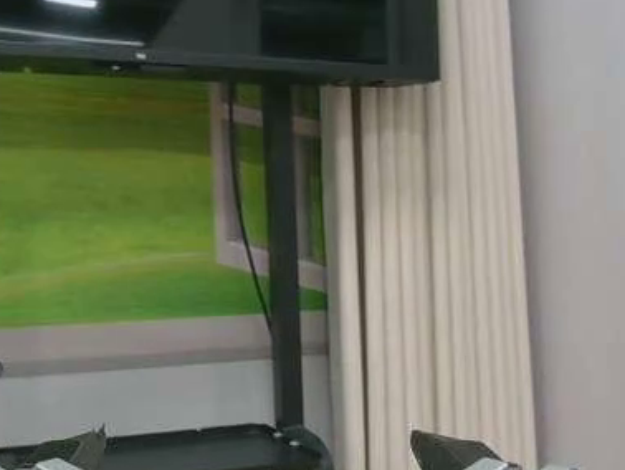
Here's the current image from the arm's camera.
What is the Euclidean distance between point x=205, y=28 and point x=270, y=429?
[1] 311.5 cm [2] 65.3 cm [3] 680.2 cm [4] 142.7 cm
2
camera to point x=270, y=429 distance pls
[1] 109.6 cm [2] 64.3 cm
1
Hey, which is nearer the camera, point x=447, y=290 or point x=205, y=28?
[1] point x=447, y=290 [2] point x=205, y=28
2
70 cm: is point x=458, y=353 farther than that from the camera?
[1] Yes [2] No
1
